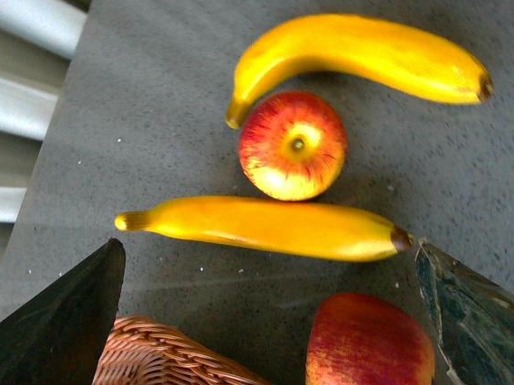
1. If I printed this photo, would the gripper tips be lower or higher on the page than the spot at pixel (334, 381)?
Higher
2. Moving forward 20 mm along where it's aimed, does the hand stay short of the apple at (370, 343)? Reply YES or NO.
YES
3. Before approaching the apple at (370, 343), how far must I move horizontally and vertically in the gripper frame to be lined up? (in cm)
Right 5.9 cm / down 9.1 cm
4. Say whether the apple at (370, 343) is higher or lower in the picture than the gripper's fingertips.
Lower
